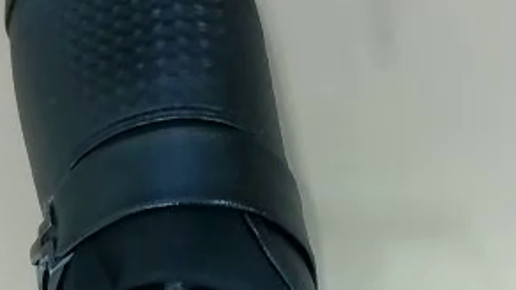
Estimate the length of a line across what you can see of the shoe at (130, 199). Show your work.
Actual size ~ 6.8 cm
Endpoints: (43, 220), (289, 164)
Apparent size = sqrt((289 - 43)**2 + (220 - 164)**2) = 252 px
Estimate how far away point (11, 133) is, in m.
0.238
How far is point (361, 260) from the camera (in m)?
0.244
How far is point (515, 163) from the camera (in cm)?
23.3
